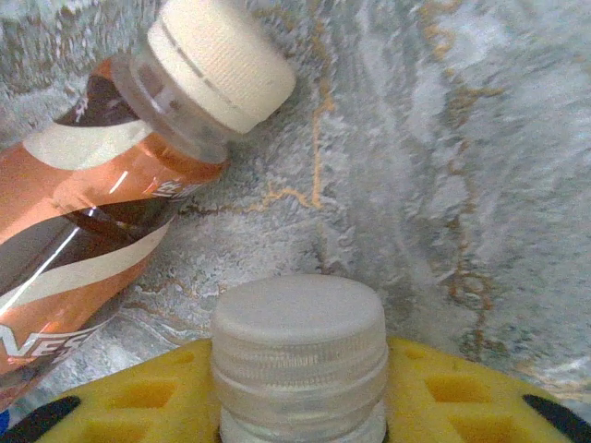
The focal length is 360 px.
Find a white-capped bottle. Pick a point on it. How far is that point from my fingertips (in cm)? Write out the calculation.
Where the fingertips would meet: at (300, 358), depth ~ 9.3 cm
White-capped bottle: at (297, 355), depth ~ 6.8 cm
Forward = object depth - fingertip depth = 6.8 - 9.3 = -2.5 cm
Right of the fingertips ~ -0.1 cm
Down from the fingertips ~ -1.0 cm
Straight-line distance = sqrt(forward**2 + right**2 + down**2) = sqrt((-2.5)**2 + (-0.1)**2 + (-1.0)**2) = 2.7 cm
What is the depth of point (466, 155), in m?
0.084
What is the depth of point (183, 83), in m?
0.072
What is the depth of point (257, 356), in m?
0.069
